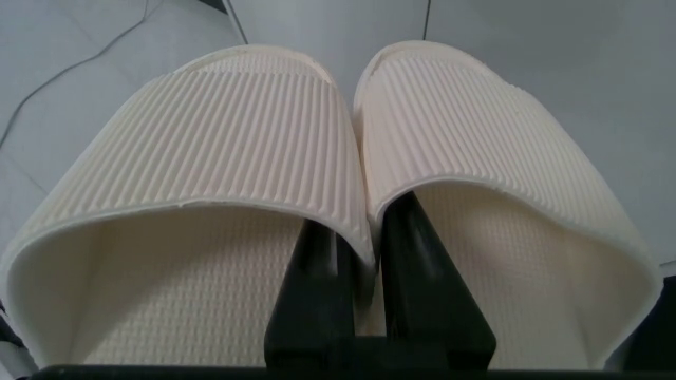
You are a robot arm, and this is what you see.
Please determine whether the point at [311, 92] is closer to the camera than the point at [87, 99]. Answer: Yes.
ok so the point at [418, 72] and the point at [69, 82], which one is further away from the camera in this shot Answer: point at [69, 82]
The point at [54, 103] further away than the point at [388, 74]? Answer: Yes.
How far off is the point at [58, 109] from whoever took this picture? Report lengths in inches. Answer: 38.9
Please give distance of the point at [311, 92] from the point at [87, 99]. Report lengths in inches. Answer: 44.5
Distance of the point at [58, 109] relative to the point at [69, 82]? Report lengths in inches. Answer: 3.9
